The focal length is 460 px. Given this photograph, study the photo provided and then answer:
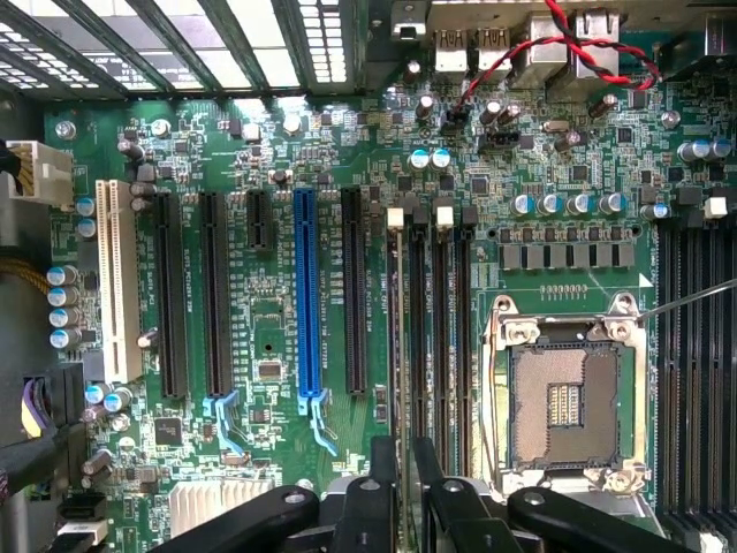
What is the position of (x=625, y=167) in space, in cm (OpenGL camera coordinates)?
(11.8, 5.2, -20.6)

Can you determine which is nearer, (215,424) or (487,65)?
(487,65)

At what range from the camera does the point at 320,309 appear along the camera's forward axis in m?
0.21

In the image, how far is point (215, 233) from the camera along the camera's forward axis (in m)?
0.20

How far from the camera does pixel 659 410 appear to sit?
0.21 meters

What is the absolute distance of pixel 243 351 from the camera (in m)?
0.21

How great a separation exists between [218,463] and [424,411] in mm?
99

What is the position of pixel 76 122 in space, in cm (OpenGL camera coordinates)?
(-13.0, 7.1, -20.1)

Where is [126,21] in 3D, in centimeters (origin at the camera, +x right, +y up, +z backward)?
(-7.6, 8.2, -14.0)

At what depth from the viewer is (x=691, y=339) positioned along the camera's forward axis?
0.21m

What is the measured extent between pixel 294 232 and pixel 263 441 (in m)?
0.10

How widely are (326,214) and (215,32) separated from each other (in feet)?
0.27

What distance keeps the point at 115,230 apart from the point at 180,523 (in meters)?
0.13

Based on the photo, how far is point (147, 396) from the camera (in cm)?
20.7

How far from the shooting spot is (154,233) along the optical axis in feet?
0.64

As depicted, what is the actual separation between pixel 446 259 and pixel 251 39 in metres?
0.12

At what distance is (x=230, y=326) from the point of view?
20.7cm

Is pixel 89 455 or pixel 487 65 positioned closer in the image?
pixel 487 65

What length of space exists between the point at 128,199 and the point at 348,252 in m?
0.10

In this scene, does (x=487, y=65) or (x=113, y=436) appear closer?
(x=487, y=65)

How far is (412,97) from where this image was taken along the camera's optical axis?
20.3cm
